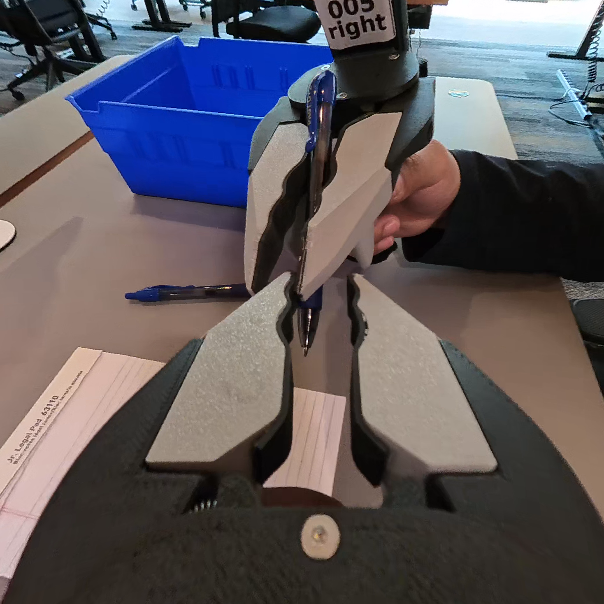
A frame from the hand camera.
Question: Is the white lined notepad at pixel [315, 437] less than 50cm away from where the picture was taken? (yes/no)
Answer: Yes

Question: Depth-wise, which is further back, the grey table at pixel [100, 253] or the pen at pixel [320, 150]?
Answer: The grey table, by depth.

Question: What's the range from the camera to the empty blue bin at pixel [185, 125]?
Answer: The empty blue bin at pixel [185, 125] sits about 30.2cm away.

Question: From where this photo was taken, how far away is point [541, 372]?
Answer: Point [541, 372] sits about 23.1cm away.

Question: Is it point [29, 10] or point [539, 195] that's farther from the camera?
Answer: Point [29, 10], I'd say.

